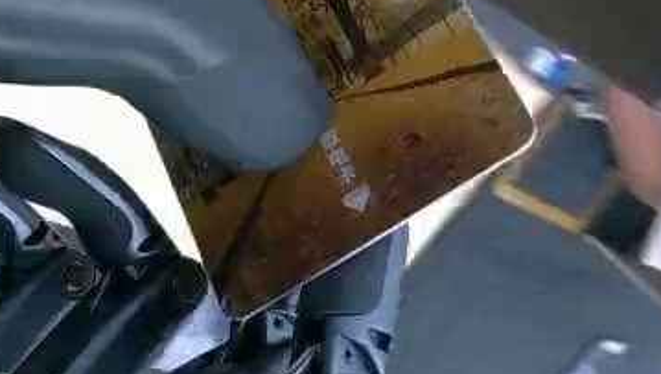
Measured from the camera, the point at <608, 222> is 270.2 centimeters away.
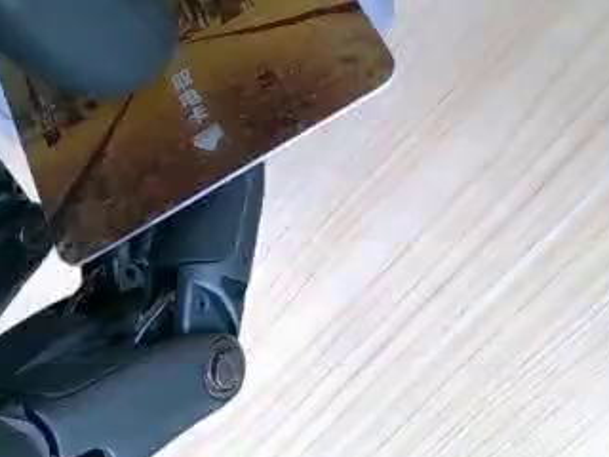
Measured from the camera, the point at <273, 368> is 28.2 centimeters away.
